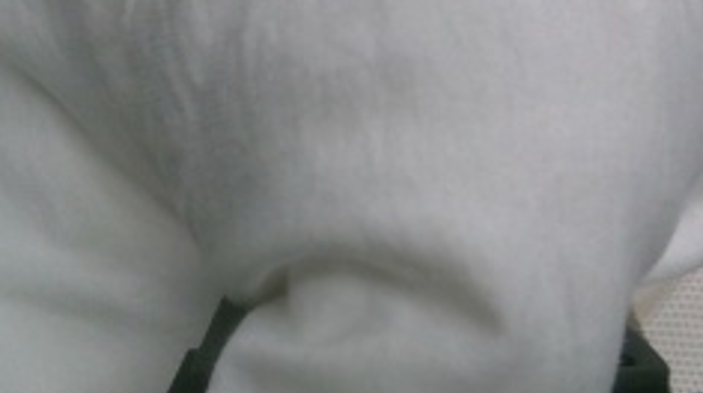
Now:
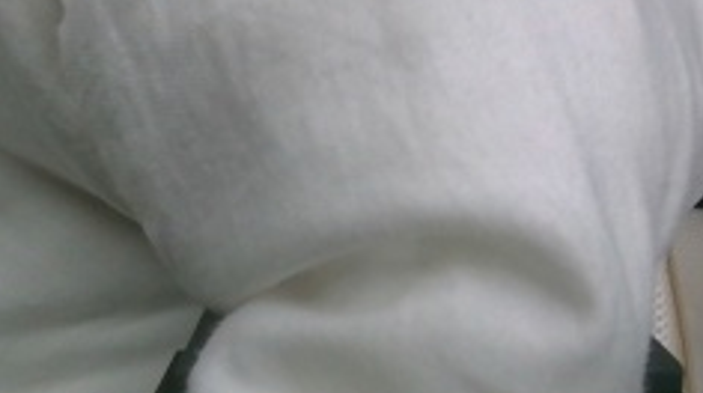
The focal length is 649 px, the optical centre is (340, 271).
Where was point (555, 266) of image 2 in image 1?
moved
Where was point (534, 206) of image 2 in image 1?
moved
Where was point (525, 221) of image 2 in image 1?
moved
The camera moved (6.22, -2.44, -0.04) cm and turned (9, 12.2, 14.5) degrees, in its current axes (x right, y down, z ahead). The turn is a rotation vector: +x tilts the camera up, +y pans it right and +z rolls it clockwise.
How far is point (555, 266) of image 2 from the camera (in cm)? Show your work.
In image 1: it moved, so can't triangulate
Estimated depth ≈ 6.6 cm
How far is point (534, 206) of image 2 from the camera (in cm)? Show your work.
In image 1: it moved, so can't triangulate
Estimated depth ≈ 6.5 cm
